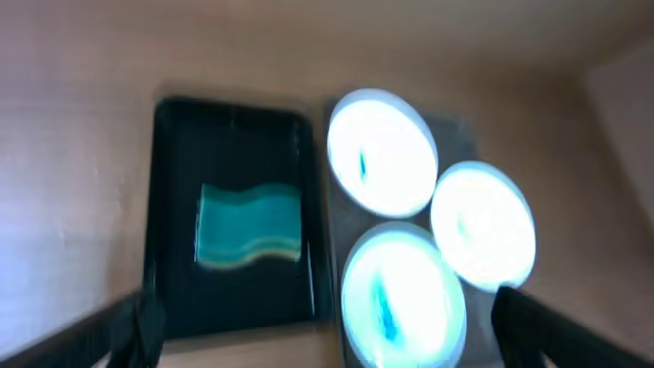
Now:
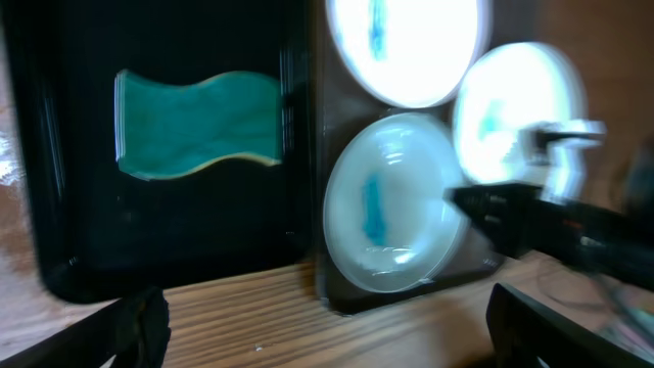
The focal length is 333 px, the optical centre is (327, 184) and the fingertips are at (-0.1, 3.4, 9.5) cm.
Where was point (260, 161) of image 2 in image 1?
[288, 255]
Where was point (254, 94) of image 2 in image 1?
[282, 198]
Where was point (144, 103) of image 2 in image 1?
[215, 206]
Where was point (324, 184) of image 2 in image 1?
[339, 282]
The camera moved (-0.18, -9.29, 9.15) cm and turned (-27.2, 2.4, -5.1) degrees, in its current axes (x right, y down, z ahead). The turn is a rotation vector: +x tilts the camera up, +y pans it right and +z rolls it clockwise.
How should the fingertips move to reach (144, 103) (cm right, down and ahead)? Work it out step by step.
Same point in image 1: (215, 206)
Lens distortion: small
Corrected for the turn = (215, 206) rotated by (27.2, -2.4, 5.1) degrees = (193, 26)
Disparity in y = 26 - 103 = -77 px
Pixels from centre = 26 - 184 = -158 px
Depth = (focal length × move down - pixels from centre × move ahead) / disparity = (333 × (-9.29) - (-158) × 9.15) / (-77) = (-3093.57 - (-1445.7)) / (-77) = -1647.87 / (-77) = 21.4 cm
Right of the camera = (x - centre x) × depth / focal length = (144 - 327) × 21.4 / 333 = -11.8 cm
Down from the camera = (y - centre y) × depth / focal length = (103 - 184) × 21.4 / 333 = -5.2 cm
Offset = (right, down, depth) - fingertips = (-11.8, -5.2, 21.4) - (-0.1, 3.4, 9.5) = (-11.7, -8.6, 11.9) cm
Between the fingers? no
